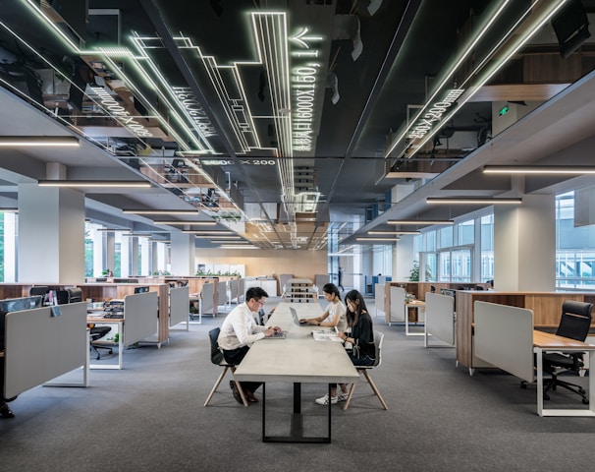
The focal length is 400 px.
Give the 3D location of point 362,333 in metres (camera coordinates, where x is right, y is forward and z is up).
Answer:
(0.72, 4.39, -1.08)

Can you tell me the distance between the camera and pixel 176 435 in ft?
12.0

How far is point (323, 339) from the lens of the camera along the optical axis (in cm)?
418

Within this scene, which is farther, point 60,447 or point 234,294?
point 234,294

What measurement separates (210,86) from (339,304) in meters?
3.19

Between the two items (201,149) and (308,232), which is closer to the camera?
(201,149)

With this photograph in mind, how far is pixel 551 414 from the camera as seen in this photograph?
424 cm

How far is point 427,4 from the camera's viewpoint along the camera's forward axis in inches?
123

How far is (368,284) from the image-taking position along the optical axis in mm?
23688

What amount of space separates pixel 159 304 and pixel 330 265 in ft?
55.8

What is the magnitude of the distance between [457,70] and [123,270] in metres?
21.5

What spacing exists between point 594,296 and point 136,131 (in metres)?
7.01

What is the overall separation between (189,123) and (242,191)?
5665 millimetres

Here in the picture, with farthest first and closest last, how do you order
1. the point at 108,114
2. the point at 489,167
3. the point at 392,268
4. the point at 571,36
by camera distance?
the point at 392,268 > the point at 489,167 > the point at 108,114 > the point at 571,36

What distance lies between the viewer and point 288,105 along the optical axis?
3.85m

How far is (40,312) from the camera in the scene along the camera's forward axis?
13.8 feet

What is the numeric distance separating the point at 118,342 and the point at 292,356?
4.49m

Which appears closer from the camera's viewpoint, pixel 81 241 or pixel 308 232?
pixel 81 241

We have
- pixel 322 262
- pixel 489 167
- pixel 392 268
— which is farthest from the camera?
pixel 322 262

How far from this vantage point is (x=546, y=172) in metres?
5.45

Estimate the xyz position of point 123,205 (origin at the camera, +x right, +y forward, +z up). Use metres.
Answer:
(-5.01, 11.43, 0.89)

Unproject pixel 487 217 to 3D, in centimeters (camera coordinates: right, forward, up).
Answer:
(614, 1287, 59)

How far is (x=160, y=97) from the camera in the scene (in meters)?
3.88
